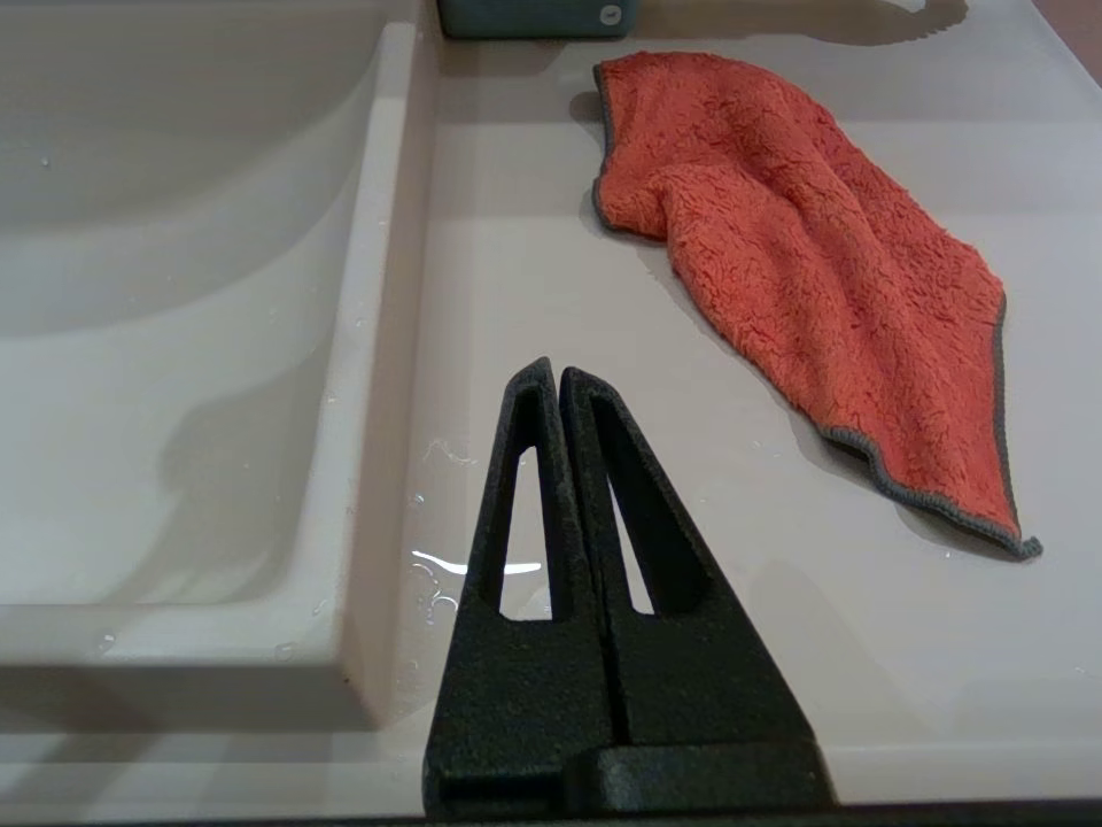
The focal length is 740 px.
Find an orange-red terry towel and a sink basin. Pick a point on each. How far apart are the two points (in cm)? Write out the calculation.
Orange-red terry towel: at (836, 285), depth ≈ 30.0 cm
Sink basin: at (80, 520), depth ≈ 30.9 cm
Offset in the image plane ≈ 32.8 cm
Depth offset = 30.9 - 30.0 = 0.9 cm
Distance = sqrt(offset in the image plane^2 + depth offset^2) = sqrt(32.8^2 + 0.9^2) = 32.8 cm
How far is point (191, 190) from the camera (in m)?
0.399
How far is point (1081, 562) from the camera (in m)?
0.242
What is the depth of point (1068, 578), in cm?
23.9
